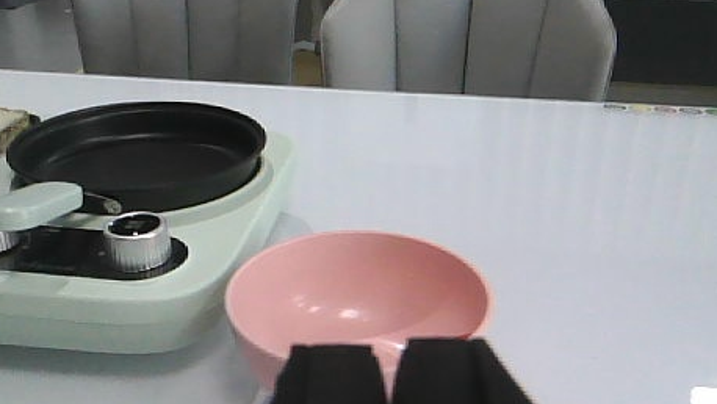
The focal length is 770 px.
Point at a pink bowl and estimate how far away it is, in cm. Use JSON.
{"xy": [346, 285], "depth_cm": 43.8}
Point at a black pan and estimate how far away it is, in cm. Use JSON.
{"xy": [147, 155], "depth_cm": 55.3}
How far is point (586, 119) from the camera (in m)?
0.836
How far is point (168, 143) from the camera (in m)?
0.577
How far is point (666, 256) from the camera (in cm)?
55.8
